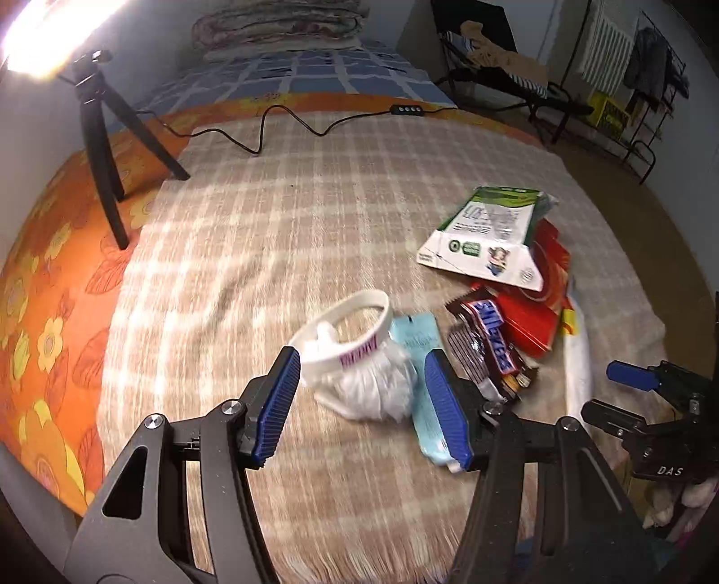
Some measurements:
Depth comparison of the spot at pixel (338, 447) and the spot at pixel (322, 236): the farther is the spot at pixel (322, 236).
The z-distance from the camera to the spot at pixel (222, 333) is 17.4 cm.
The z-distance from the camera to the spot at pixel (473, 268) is 18.9 cm.
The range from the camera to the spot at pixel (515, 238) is 17.2 cm.
